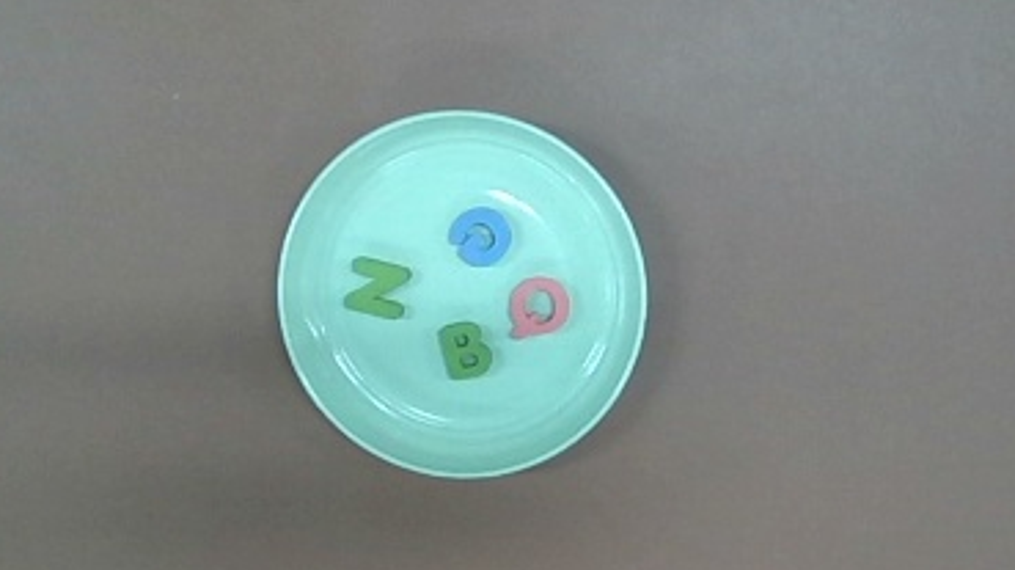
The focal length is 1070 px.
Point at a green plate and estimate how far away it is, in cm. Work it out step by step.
Position in the image: (463, 262)
Endpoints: (331, 163), (594, 426)
Apparent size = √((594 − 331)² + (426 − 163)²) = 372 px
True size ≈ 19.8 cm
Depth = focal length × true size ÷ apparent size = 1070 × 19.8 ÷ 372 = 57.0 cm
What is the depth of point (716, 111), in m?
0.576
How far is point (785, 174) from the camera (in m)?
0.581
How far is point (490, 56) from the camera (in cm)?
57.3
